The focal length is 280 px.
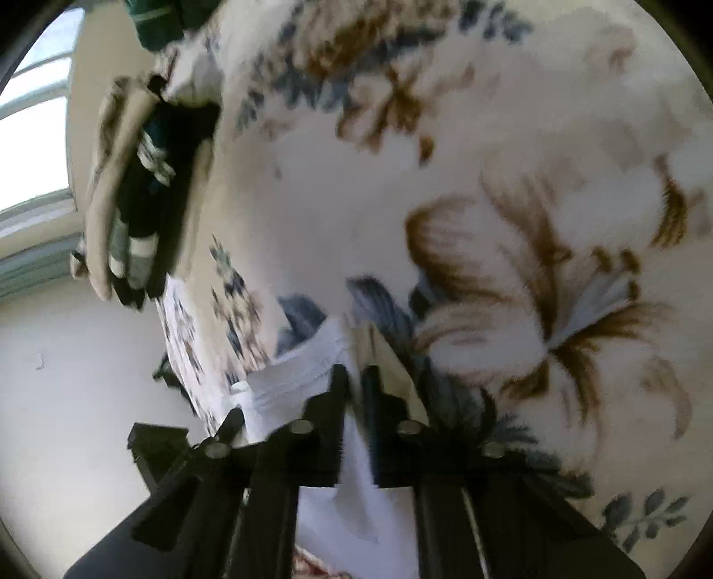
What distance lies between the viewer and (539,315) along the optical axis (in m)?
0.080

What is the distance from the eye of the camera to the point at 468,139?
8.5 centimetres

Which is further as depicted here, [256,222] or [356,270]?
[256,222]

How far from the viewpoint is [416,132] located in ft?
0.322

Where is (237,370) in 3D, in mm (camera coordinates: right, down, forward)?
(-129, 77, 285)

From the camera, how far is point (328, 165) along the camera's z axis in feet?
0.444

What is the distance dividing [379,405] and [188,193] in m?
0.309

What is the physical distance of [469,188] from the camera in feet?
0.296

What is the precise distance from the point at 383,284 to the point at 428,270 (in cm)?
2.4

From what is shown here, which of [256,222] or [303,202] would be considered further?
[256,222]

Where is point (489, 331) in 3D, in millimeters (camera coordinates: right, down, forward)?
(52, 11, 95)

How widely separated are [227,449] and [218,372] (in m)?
0.315

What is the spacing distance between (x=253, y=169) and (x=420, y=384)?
7.42 inches

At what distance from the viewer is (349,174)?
12.7 cm

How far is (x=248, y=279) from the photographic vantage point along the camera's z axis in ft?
0.720

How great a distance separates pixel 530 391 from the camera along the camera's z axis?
0.277 feet

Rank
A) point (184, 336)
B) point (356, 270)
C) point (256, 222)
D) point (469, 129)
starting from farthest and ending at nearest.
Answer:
point (184, 336) > point (256, 222) > point (356, 270) > point (469, 129)
